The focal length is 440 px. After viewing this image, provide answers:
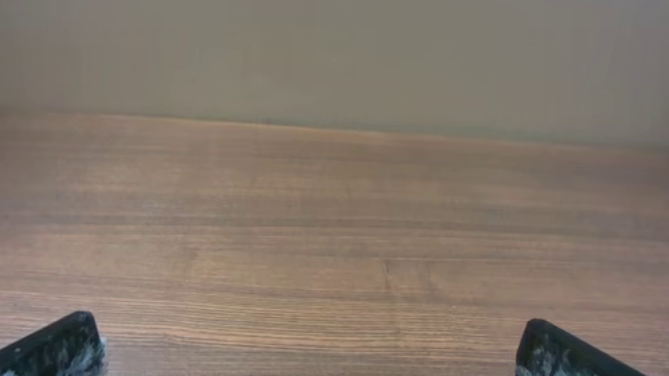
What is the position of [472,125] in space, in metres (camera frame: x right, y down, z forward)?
(0.199, -0.091, 0.640)

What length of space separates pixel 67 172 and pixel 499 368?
0.449 meters

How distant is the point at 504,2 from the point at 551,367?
1.862ft

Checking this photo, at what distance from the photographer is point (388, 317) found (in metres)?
0.328

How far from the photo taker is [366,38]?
0.569 metres

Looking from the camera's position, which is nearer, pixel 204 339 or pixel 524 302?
pixel 204 339

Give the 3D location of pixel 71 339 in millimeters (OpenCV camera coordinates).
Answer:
(-51, 29, 82)

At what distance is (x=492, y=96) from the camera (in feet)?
2.029

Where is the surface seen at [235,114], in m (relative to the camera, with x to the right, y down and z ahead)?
(-0.141, -0.104, 0.614)

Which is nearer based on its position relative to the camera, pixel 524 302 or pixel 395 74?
pixel 524 302

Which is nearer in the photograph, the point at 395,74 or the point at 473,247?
the point at 473,247

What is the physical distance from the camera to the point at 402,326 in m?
0.322

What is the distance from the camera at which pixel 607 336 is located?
0.335 meters

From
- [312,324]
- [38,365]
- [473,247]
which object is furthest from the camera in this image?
[473,247]

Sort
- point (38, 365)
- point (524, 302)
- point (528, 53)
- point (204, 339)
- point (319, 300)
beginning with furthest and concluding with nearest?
point (528, 53), point (524, 302), point (319, 300), point (204, 339), point (38, 365)

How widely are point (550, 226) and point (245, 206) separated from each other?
31.3cm

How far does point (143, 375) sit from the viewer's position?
0.266 metres

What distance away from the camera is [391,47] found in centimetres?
57.7

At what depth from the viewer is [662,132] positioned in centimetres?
66.0

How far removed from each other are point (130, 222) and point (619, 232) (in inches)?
19.21

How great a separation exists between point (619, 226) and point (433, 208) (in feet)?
0.653

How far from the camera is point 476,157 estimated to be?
580mm

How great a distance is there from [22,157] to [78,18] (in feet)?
0.642
